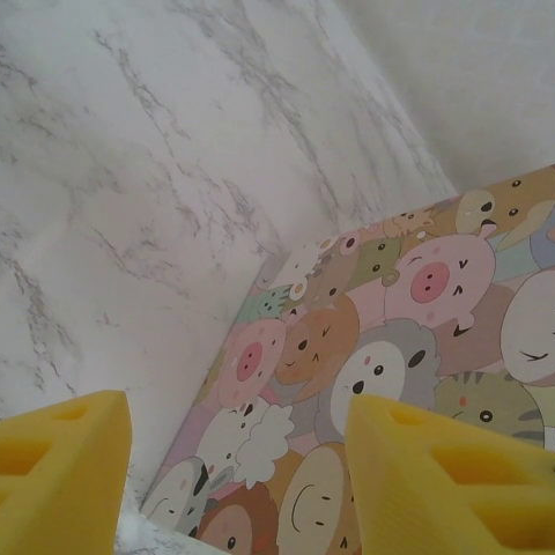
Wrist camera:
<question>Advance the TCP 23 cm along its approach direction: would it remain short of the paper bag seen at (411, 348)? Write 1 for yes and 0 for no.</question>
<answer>0</answer>
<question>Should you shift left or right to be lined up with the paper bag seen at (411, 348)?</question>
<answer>Right.</answer>
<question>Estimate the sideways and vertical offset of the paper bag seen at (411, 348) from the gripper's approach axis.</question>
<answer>7.8 cm to the right, 5.8 cm down.</answer>
